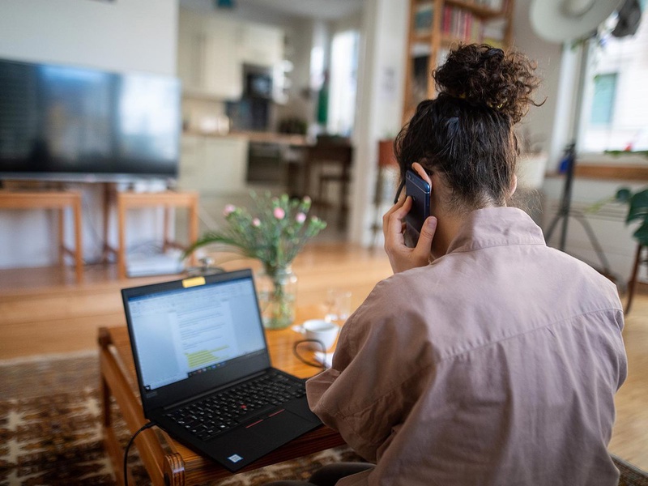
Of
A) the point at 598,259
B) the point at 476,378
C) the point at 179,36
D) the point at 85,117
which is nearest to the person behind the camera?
the point at 476,378

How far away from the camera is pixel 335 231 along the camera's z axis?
5.23m

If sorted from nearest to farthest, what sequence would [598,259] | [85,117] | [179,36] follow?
[85,117]
[598,259]
[179,36]

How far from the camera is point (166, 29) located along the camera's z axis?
11.2ft

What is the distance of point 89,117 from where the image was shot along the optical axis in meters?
3.15

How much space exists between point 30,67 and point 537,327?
3.19m

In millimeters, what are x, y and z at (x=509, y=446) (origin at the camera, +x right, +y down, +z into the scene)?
(208, 229, 582)

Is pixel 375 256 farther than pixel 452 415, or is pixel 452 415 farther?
pixel 375 256

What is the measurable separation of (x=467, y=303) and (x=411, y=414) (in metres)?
0.14

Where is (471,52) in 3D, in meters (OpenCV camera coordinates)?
(0.23, -0.30, 0.81)

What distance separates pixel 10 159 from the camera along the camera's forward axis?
9.71 ft

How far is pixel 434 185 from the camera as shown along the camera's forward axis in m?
0.77

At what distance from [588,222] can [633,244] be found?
357mm

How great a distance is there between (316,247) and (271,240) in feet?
9.40

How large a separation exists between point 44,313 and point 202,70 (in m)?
4.80

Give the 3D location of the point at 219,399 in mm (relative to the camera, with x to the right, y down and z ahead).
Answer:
(-200, 302, 997)

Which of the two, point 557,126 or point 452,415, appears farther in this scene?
point 557,126

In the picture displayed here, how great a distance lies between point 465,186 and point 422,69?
403cm

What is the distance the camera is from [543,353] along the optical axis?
60cm

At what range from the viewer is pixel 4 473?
4.53 feet

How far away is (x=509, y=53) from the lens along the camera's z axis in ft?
2.74

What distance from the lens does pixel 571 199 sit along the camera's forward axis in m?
3.97

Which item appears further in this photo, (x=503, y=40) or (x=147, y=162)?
(x=503, y=40)
